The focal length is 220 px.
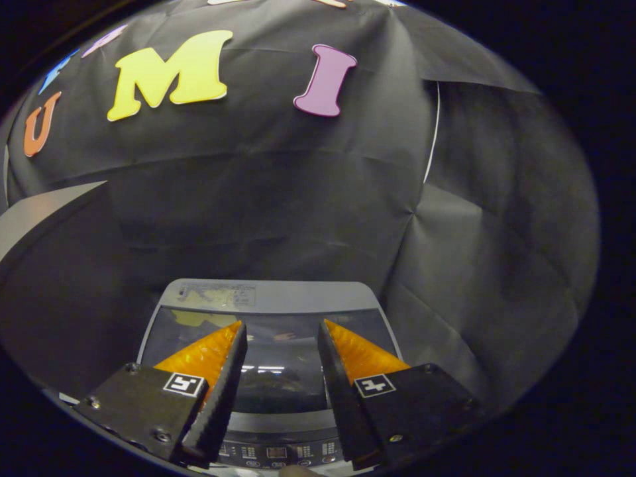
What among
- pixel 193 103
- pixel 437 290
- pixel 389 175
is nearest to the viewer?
pixel 193 103

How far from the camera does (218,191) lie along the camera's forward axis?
418 mm

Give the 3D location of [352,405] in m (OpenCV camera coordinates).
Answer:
(0.016, 0.071, 0.057)

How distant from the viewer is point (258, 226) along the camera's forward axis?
49.9cm

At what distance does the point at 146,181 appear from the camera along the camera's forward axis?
1.114ft

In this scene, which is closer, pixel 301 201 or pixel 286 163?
pixel 286 163

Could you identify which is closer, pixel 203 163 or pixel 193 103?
pixel 193 103

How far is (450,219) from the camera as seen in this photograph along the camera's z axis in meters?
0.519

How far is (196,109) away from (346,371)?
0.470 m

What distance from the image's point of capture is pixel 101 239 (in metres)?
0.371

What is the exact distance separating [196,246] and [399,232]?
53.3cm

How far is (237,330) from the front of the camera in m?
0.126

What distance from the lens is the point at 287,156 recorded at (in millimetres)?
418

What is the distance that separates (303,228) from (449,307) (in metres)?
0.501

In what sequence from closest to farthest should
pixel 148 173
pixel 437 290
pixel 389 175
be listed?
1. pixel 148 173
2. pixel 389 175
3. pixel 437 290

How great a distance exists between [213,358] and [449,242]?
0.634 metres

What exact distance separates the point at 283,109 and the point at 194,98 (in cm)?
17.3

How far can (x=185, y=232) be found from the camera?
0.448 meters

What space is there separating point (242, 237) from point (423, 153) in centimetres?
50.7

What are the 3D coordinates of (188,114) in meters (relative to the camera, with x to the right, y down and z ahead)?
(-0.229, -0.275, 0.289)

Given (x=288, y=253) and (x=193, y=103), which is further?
(x=288, y=253)

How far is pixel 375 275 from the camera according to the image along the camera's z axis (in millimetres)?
623

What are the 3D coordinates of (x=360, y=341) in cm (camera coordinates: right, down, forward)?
(2.8, 7.1, 11.7)
